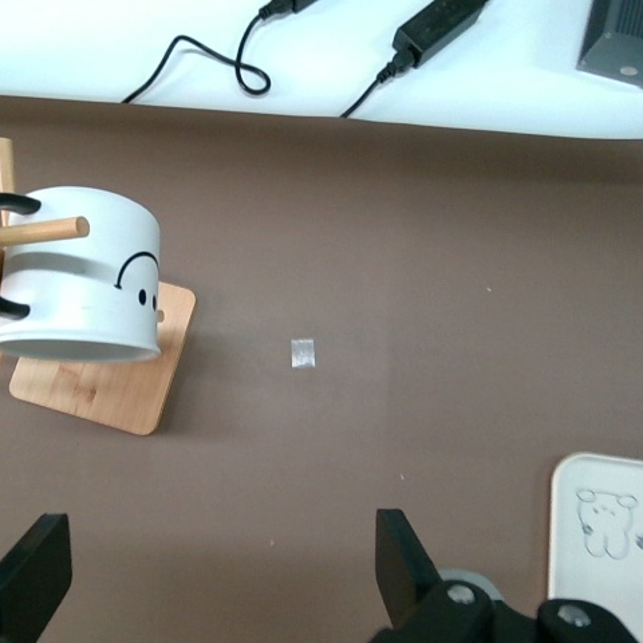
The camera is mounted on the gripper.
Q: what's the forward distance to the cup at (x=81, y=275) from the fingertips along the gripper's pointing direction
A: Approx. 11.4 cm
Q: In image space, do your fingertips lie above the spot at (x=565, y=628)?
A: Yes
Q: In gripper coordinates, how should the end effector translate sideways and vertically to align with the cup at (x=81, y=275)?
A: 8.3 cm to the left and 8.0 cm up
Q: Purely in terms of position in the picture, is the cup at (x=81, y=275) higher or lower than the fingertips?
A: Higher
